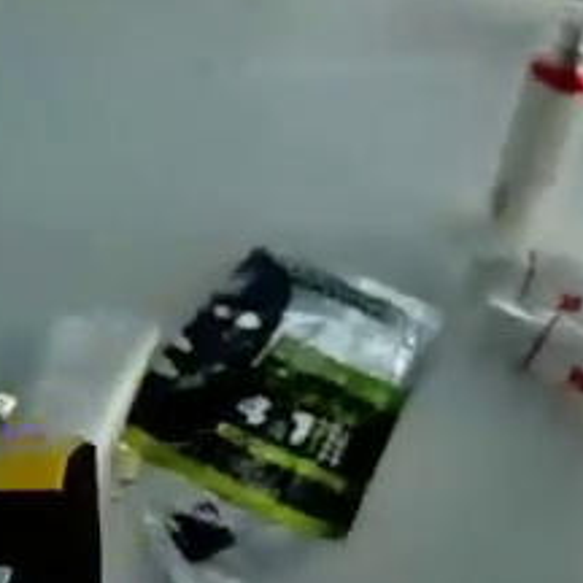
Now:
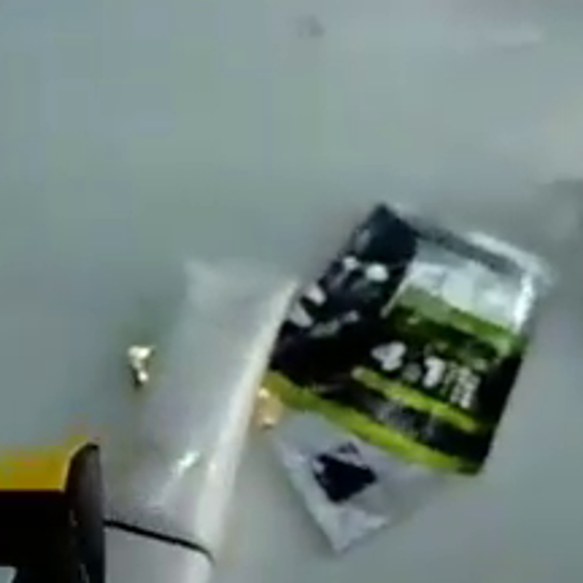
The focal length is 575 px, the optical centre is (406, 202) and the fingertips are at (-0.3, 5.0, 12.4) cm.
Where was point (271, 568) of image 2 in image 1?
out of view
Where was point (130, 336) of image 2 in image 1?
out of view
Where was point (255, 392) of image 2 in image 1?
[114, 445]
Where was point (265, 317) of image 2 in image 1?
[128, 368]
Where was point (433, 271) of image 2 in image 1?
[308, 320]
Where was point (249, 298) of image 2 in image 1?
[113, 349]
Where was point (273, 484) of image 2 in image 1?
[127, 544]
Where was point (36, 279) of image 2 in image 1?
out of view
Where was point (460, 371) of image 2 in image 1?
[330, 426]
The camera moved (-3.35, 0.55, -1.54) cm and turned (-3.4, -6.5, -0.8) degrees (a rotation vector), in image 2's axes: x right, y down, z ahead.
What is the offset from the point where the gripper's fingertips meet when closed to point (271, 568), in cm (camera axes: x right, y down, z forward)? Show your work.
Match in image 1: out of view, so can't triangulate
Estimated depth ≈ 17.9 cm
Right of the camera ≈ -5.1 cm
Down from the camera ≈ 13.7 cm
From the fingertips = (right, down, depth) - fingertips = (-5.1, 13.7, 17.9) - (-0.3, 5.0, 12.4) = (-4.8, 8.7, 5.5) cm
Would the fingertips close on that exact spot? no
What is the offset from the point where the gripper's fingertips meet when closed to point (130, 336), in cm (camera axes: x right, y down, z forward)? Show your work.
Match in image 1: out of view, so can't triangulate
Estimated depth ≈ 25.1 cm
Right of the camera ≈ -13.4 cm
Down from the camera ≈ 6.5 cm
From the fingertips = (right, down, depth) - fingertips = (-13.4, 6.5, 25.1) - (-0.3, 5.0, 12.4) = (-13.1, 1.5, 12.7) cm
Would the fingertips close on that exact spot? no
